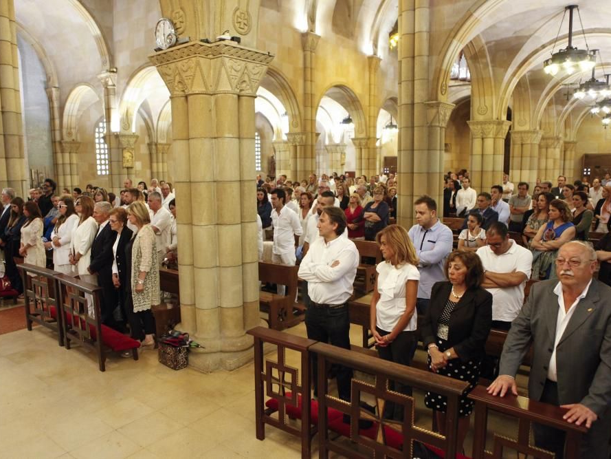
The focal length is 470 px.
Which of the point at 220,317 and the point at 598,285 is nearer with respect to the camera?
the point at 598,285

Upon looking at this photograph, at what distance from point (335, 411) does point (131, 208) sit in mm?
3196

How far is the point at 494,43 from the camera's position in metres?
13.4

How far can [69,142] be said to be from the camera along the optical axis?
1981 centimetres

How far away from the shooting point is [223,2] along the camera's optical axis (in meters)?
4.92

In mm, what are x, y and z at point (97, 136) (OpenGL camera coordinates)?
(-9543, 4248, -21286)

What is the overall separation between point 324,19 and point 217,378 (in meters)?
14.4

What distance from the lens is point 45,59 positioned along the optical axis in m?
18.3

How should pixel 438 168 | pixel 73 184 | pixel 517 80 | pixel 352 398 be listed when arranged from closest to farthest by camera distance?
pixel 352 398 < pixel 438 168 < pixel 517 80 < pixel 73 184

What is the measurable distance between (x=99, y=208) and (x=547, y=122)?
22970 millimetres

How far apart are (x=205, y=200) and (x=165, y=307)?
1.62 metres

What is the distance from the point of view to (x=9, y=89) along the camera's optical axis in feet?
32.7

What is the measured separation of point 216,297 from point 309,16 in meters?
13.1

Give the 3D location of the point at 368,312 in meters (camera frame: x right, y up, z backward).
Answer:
(0.66, -0.87, -4.93)

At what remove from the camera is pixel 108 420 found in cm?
410

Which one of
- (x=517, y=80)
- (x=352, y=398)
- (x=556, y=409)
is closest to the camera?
(x=556, y=409)

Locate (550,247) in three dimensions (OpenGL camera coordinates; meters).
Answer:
(2.70, -0.20, -5.29)

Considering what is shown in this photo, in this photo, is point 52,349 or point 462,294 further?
point 52,349

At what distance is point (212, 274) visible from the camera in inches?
204

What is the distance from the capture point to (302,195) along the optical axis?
7842 millimetres

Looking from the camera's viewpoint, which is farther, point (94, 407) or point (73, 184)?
point (73, 184)

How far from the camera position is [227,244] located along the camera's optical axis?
5159 mm

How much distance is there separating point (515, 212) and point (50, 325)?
8304mm
